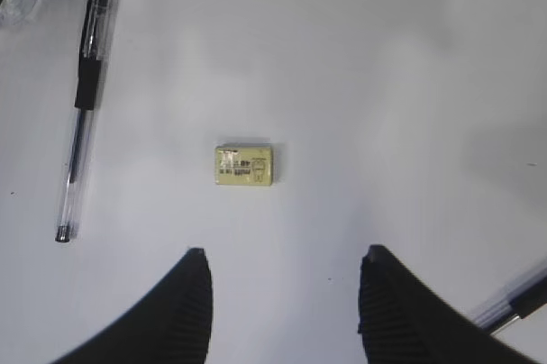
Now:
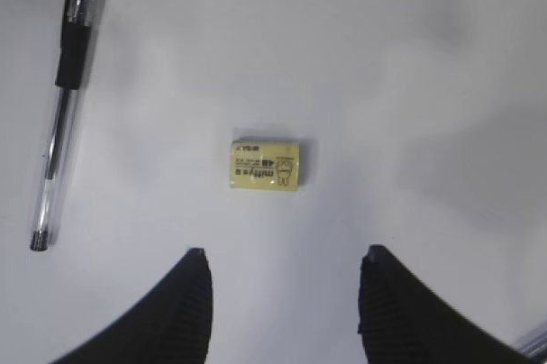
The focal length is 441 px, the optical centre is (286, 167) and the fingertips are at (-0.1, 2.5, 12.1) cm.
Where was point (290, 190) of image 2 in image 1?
[265, 186]
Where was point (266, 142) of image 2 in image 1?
[244, 146]
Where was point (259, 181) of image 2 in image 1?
[239, 178]
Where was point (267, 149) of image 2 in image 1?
[244, 152]
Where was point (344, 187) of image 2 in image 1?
[312, 183]
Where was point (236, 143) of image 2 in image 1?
[219, 148]
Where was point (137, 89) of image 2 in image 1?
[139, 108]
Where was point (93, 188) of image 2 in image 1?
[106, 190]
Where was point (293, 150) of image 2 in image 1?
[265, 151]
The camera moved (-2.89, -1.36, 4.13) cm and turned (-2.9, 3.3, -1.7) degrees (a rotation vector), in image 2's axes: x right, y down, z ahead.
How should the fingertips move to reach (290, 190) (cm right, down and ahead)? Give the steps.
Match in image 1: (265, 186)
Lens distortion: small
With the camera's turn undone = (265, 186) rotated by (2.9, -3.3, 1.7) degrees = (239, 163)
Disparity in x = 239 − 290 = -51 px
Pixels from centre = 239 − 286 = -47 px
Depth = (focal length × move right − pixels from centre × move ahead) / disparity = (441 × (-2.89) − (-47) × 4.13) / (-51) = (-1274.49 − (-194.11)) / (-51) = -1080.38 / (-51) = 21.2 cm
Right of the camera = (x − centre x) × depth / focal length = (290 − 286) × 21.2 / 441 = 0.2 cm
Down from the camera = (y − centre y) × depth / focal length = (190 − 167) × 21.2 / 441 = 1.1 cm
From the fingertips = (right, down, depth) − fingertips = (0.2, 1.1, 21.2) − (-0.1, 2.5, 12.1) = (0.3, -1.4, 9.1) cm
Between the fingers? no
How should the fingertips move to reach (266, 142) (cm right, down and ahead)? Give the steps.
Match in image 1: (244, 146)
Lens distortion: small
With the camera's turn undone = (244, 146) rotated by (2.9, -3.3, 1.7) degrees = (219, 122)
Disparity in x = 219 − 266 = -47 px
Pixels from centre = 219 − 286 = -67 px
Depth = (focal length × move right − pixels from centre × move ahead) / disparity = (441 × (-2.89) − (-67) × 4.13) / (-47) = (-1274.49 − (-276.71)) / (-47) = -997.78 / (-47) = 21.2 cm
Right of the camera = (x − centre x) × depth / focal length = (266 − 286) × 21.2 / 441 = -1.0 cm
Down from the camera = (y − centre y) × depth / focal length = (142 − 167) × 21.2 / 441 = -1.2 cm
From the fingertips = (right, down, depth) − fingertips = (-1.0, -1.2, 21.2) − (-0.1, 2.5, 12.1) = (-0.9, -3.7, 9.1) cm
Between the fingers? no
